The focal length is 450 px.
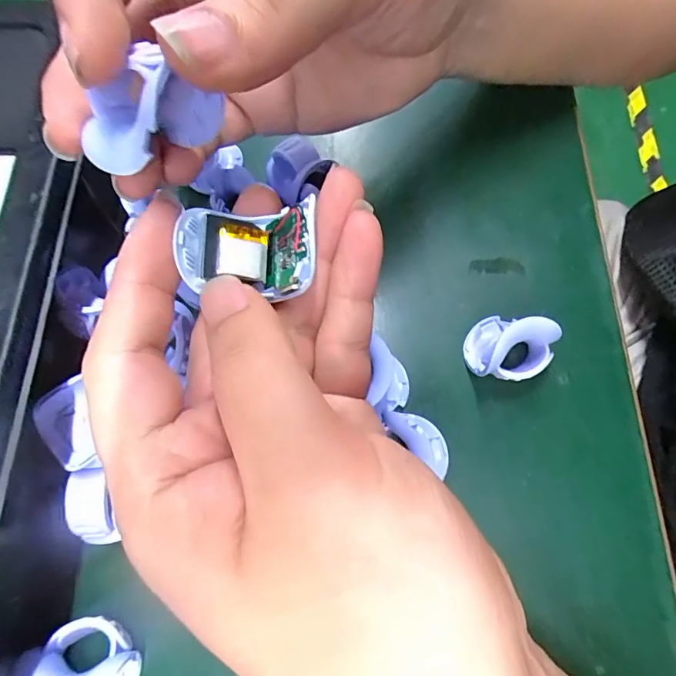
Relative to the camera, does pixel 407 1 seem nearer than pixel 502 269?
Yes

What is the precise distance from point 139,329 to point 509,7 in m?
0.185

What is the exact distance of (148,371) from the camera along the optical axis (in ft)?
0.381

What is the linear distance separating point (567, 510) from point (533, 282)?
10.9 cm

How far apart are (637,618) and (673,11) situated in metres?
0.282

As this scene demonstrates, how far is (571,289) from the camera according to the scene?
0.750ft

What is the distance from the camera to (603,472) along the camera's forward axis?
203mm

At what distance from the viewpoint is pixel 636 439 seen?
20.9 centimetres

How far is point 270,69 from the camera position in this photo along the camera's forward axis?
0.389 ft

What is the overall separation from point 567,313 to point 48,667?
261 millimetres

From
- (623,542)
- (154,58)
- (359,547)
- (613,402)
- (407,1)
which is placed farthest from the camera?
(613,402)

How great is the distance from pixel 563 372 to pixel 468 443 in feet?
0.192

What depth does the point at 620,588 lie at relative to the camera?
0.187 meters

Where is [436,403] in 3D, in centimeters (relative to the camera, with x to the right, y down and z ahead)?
(4.7, 3.1, 21.3)

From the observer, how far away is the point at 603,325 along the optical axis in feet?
0.739

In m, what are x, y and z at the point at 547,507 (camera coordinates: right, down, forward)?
(0.090, 0.073, 0.195)

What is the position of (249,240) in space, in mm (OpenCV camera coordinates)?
(-27, -30, 138)

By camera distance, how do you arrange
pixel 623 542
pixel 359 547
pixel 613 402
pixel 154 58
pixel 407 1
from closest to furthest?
pixel 359 547 < pixel 154 58 < pixel 407 1 < pixel 623 542 < pixel 613 402

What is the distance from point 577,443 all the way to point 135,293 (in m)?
0.194

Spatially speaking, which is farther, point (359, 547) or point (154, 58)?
point (154, 58)

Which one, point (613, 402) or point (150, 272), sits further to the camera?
point (613, 402)

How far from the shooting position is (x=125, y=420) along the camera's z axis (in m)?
0.109

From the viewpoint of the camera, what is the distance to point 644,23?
8.74 inches
